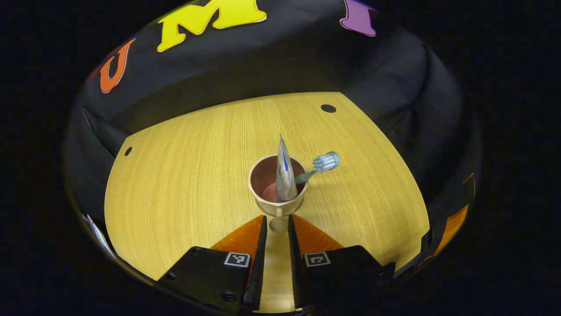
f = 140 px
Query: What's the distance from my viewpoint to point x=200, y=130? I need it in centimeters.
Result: 30.6 cm.
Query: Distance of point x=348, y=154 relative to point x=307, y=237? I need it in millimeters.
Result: 220 mm.
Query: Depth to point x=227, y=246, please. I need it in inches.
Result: 2.9 in.
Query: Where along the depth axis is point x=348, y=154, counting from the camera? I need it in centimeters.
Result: 25.6 cm.
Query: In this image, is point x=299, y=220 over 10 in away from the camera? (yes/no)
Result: No.
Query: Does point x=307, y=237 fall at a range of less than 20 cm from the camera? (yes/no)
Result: Yes.
